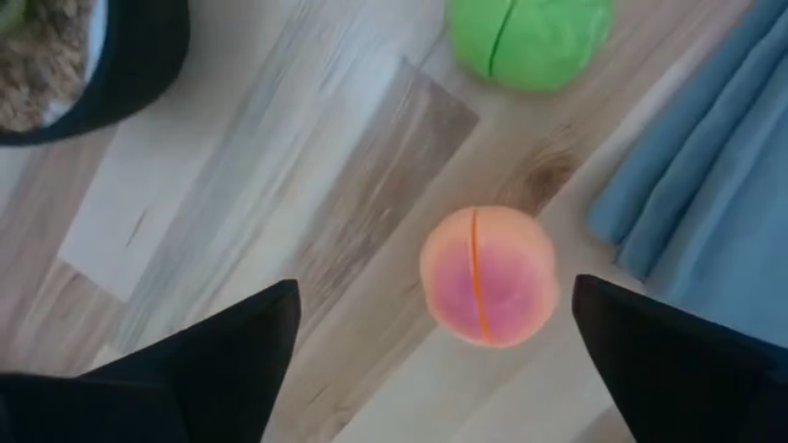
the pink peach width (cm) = 4.7
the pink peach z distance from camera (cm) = 13.3
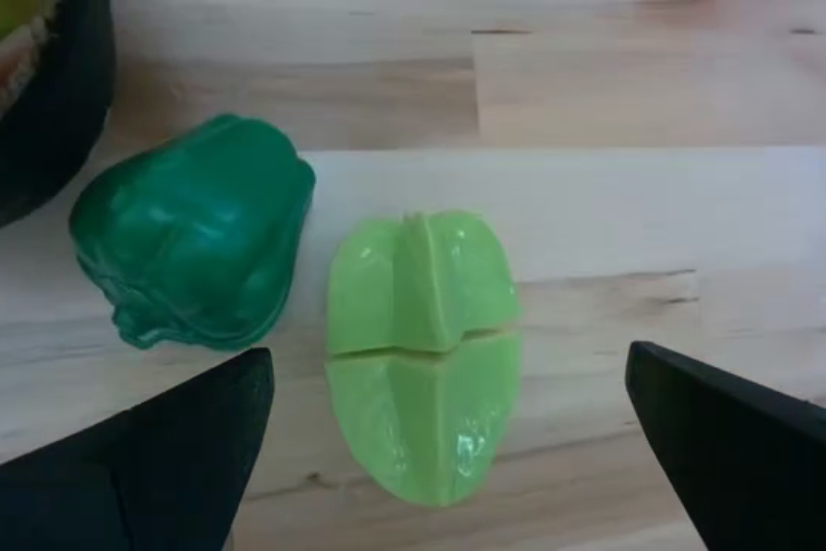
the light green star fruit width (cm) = 4.8
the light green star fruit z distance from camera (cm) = 11.6
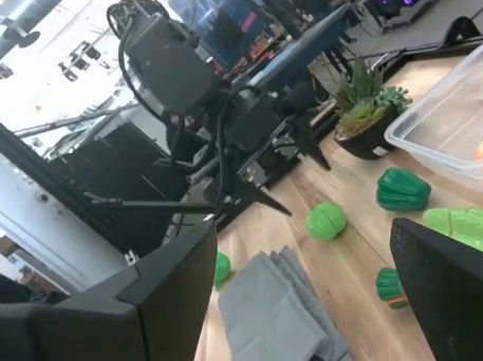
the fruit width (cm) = 4.6
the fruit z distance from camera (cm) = 42.2
